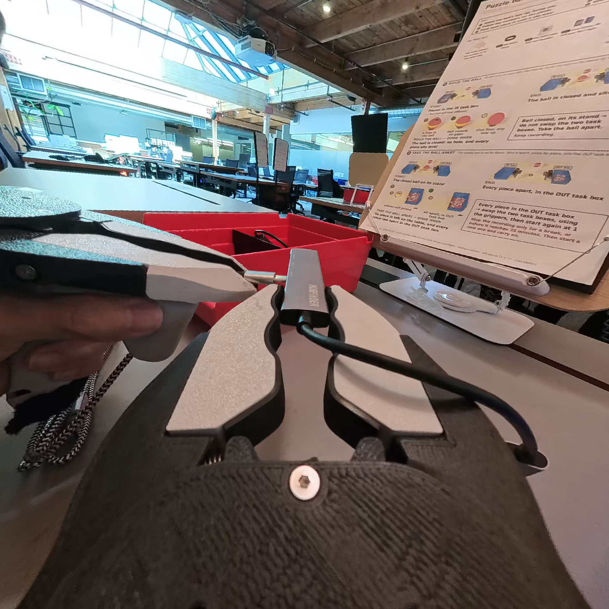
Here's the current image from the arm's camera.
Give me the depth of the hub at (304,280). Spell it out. fourteen centimetres
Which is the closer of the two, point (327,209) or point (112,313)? point (112,313)
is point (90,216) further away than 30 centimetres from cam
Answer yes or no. no
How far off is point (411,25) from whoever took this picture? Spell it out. four hundred forty-three centimetres
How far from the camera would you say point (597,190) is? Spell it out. twenty-eight centimetres
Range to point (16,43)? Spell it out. four hundred thirty-eight centimetres
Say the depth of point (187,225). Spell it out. forty centimetres
